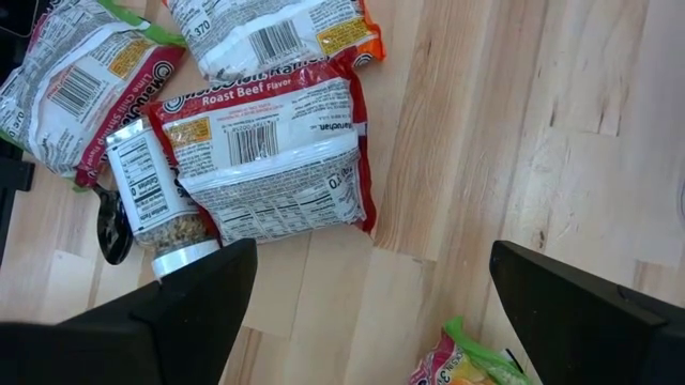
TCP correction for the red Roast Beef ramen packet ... 5.2 cm to the left, 0.5 cm up
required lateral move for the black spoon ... left
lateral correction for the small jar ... 13.6 cm to the left
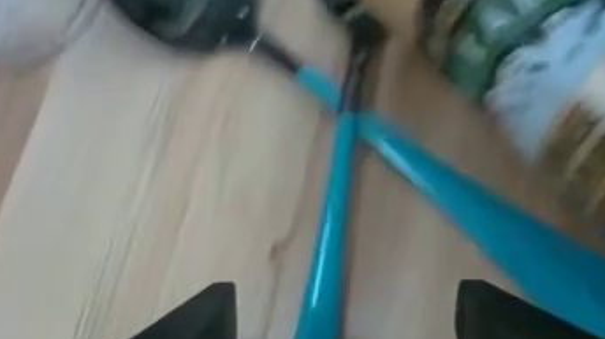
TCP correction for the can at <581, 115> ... 3.4 cm to the right, 3.9 cm up
